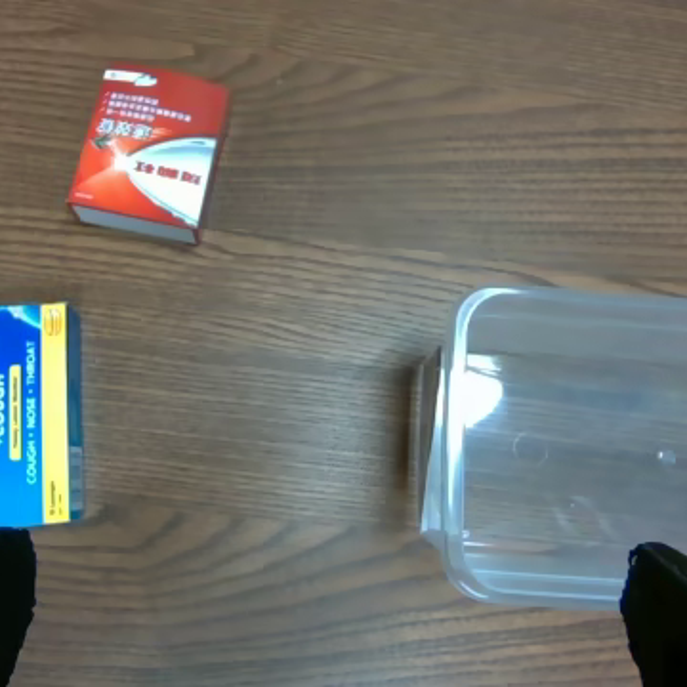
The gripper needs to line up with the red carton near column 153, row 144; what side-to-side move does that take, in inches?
left by 3.7 in
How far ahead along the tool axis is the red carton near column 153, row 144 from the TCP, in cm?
approximately 27.8 cm
